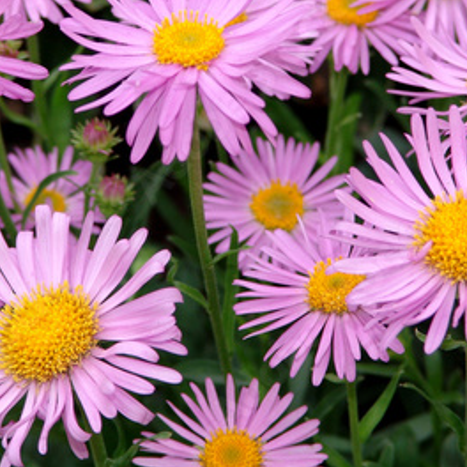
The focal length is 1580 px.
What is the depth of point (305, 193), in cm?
28.2
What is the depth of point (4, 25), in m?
0.236
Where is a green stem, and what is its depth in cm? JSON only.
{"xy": [206, 248], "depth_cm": 24.1}
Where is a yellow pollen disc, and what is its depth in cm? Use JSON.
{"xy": [45, 333], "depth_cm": 22.5}
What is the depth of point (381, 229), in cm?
22.9
